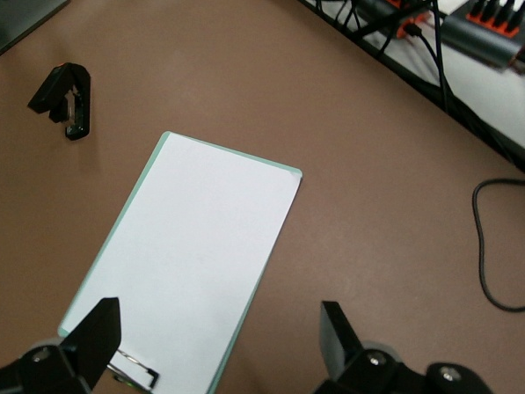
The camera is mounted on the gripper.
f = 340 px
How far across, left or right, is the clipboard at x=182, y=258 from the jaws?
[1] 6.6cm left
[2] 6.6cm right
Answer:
[1]
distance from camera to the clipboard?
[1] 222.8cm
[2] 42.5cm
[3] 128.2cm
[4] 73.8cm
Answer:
[2]
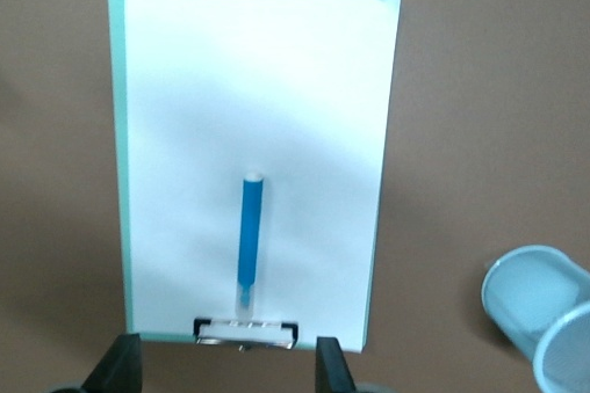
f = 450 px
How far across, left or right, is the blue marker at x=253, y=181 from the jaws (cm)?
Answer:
0.7cm right.
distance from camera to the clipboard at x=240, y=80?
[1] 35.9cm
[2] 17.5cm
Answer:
[1]
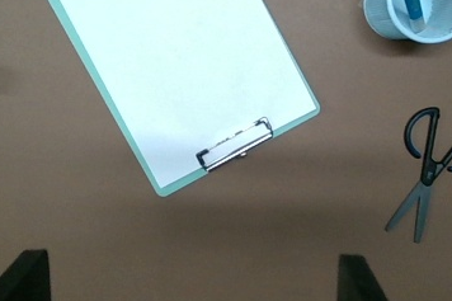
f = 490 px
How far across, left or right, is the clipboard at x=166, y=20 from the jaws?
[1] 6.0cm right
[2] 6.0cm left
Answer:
[2]
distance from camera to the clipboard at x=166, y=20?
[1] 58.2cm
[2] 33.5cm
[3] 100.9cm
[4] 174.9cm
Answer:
[1]
